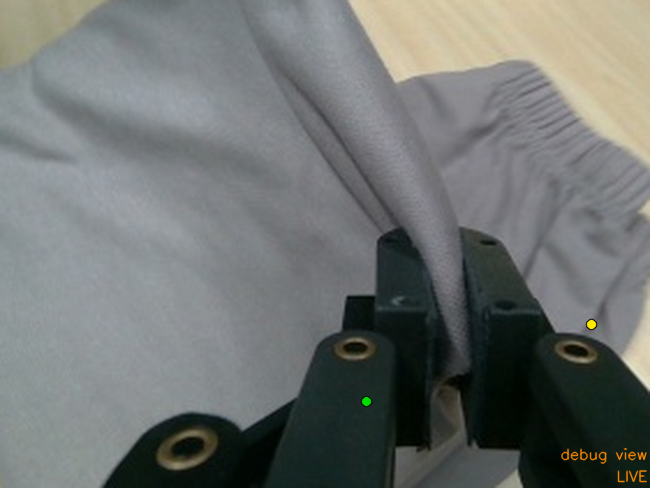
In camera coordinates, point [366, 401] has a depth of 6 cm.
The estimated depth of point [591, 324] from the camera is 20 cm.
